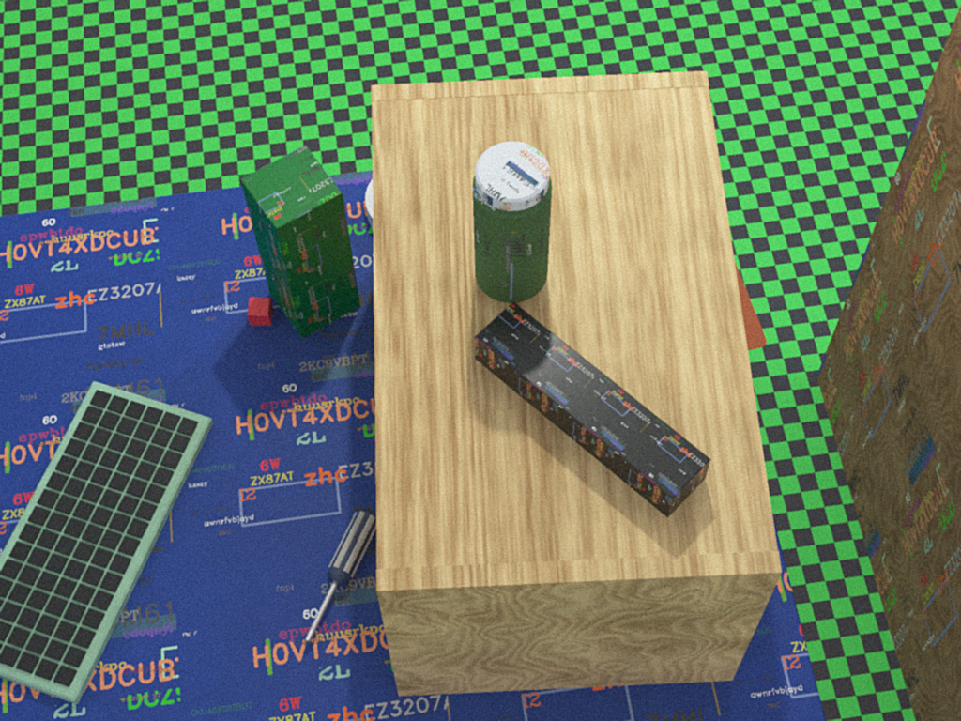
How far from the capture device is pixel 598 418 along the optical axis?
1.144 meters

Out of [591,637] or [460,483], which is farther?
[591,637]

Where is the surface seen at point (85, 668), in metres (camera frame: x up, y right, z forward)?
(-0.280, -0.359, 1.359)

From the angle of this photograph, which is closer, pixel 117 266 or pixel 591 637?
pixel 591 637

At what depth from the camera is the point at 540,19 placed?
262.0cm

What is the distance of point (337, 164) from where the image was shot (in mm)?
2474

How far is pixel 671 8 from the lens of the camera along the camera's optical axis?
2.628 metres

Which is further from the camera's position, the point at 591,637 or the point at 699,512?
the point at 591,637

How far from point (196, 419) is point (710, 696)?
56.2 centimetres

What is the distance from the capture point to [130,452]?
146.1 cm

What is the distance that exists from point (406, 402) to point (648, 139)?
0.332 metres

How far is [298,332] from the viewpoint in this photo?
153.7cm

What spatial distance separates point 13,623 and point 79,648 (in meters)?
0.068

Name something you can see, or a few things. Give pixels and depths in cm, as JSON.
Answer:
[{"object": "jar", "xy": [511, 222], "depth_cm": 112.7}, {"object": "box", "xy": [591, 408], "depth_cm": 114.8}]

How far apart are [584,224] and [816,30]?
1.487 meters

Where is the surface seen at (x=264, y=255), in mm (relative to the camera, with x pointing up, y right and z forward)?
(104, -215, 1484)

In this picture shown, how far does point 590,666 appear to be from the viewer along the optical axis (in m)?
1.304

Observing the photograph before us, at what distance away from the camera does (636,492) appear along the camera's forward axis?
115.3 cm
